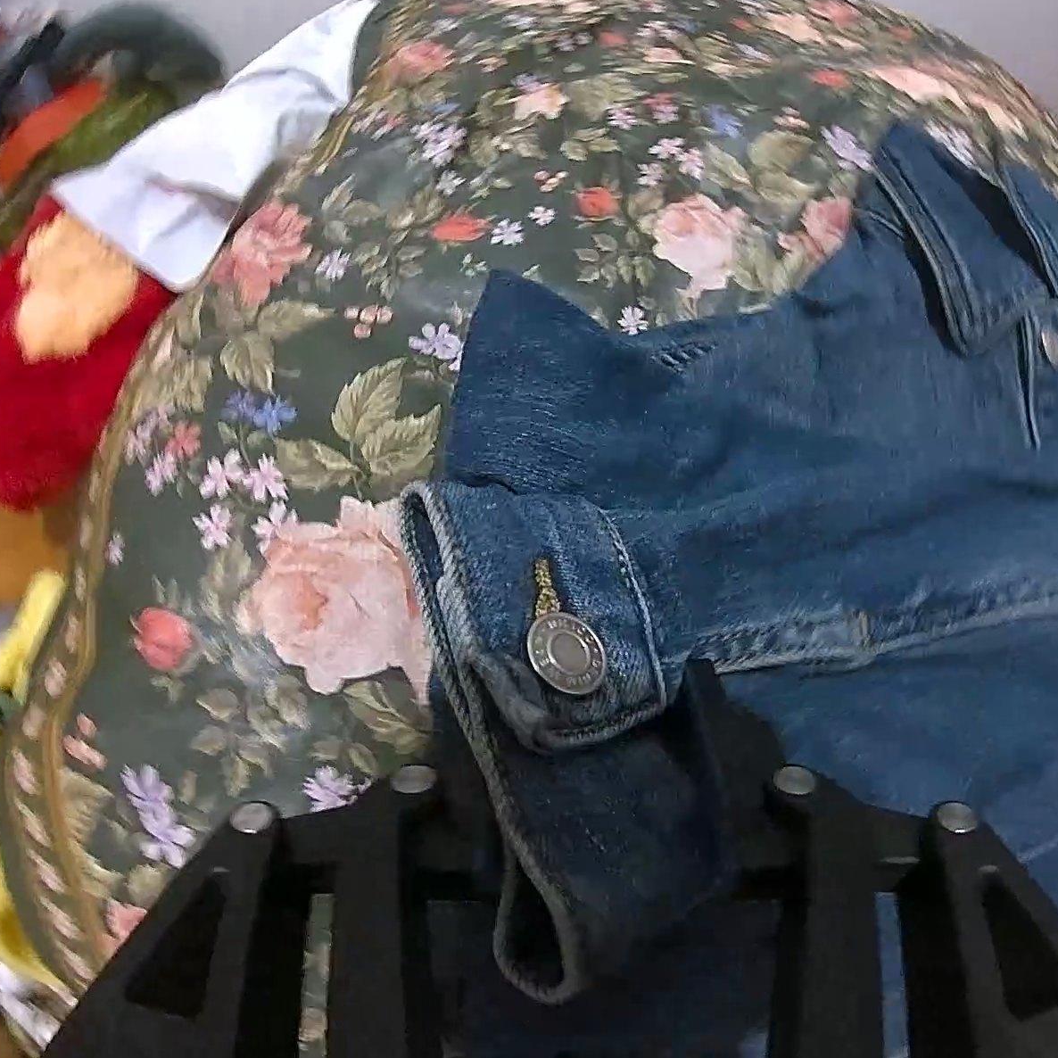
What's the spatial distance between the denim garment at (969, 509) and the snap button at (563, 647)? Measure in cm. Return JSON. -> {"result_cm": 14}
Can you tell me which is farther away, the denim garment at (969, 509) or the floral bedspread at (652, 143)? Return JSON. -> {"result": "floral bedspread"}
